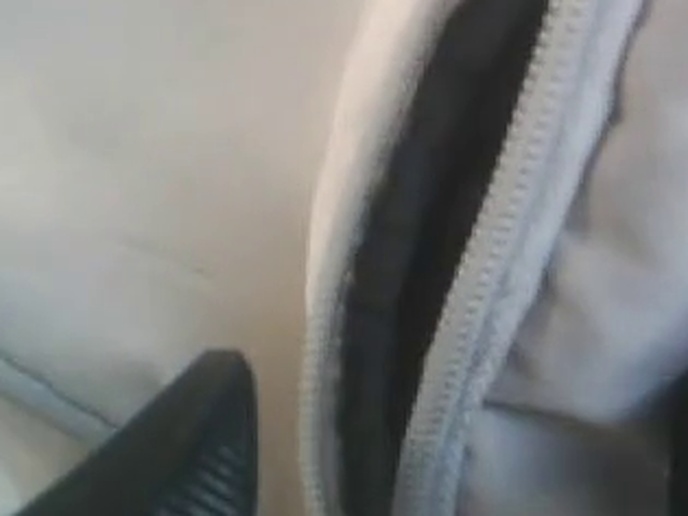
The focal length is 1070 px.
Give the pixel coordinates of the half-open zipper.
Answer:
(538, 160)

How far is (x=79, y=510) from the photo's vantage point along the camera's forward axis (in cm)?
8.8

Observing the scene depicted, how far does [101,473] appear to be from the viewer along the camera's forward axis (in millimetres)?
93

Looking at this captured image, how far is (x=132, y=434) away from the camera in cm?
10.0

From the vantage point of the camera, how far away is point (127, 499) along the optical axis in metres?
0.089

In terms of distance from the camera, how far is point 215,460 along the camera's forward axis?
0.104m
